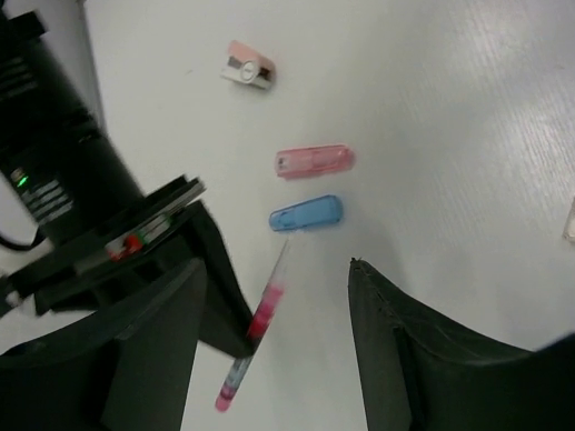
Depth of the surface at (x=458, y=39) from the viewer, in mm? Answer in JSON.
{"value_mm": 336}
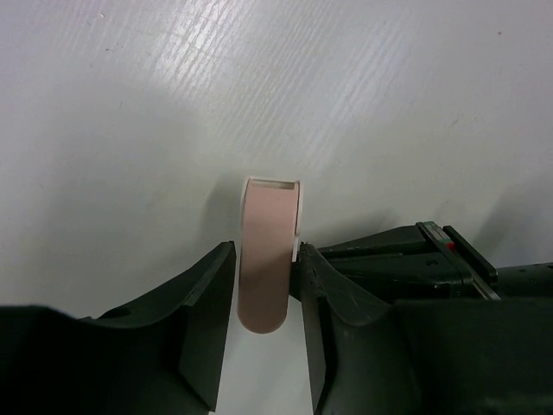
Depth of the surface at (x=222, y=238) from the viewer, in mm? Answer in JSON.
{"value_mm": 199}
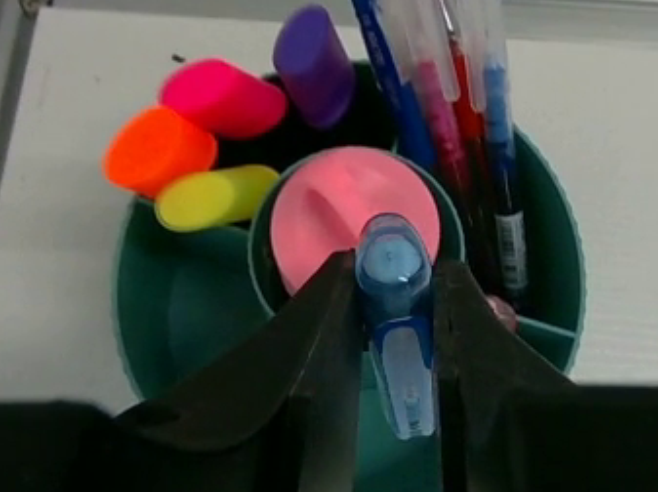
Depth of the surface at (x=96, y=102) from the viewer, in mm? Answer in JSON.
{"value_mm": 361}
